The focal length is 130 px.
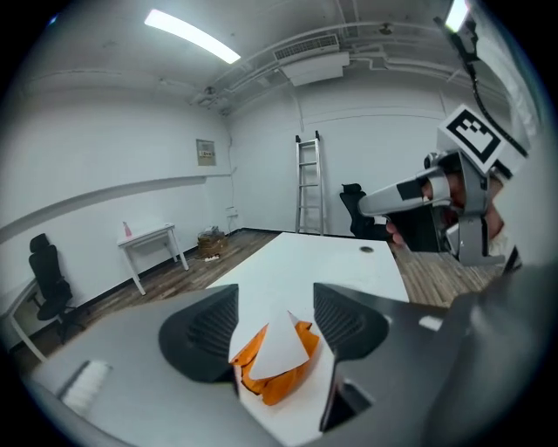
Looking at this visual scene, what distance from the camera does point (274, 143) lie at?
2.15 metres

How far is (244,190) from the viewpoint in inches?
107.16

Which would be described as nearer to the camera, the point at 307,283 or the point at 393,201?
the point at 393,201

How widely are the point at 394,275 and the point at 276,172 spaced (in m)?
2.28

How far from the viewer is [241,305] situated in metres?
0.31

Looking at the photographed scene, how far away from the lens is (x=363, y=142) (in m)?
1.56

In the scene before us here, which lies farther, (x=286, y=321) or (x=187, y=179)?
(x=187, y=179)

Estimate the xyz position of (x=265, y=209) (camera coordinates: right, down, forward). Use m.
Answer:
(-0.232, -0.259, 2.621)

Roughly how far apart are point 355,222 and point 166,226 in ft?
7.95

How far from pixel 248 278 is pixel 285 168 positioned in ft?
6.95

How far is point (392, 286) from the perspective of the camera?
27.7 centimetres

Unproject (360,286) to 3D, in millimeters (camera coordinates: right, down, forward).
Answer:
(235, 180, 311)

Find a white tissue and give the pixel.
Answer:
(283, 345)

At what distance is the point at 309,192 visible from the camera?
213.6cm

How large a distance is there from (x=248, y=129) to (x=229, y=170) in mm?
953

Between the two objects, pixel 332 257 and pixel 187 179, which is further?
pixel 187 179

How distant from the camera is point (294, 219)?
2.40m

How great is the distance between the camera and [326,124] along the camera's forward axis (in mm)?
1699
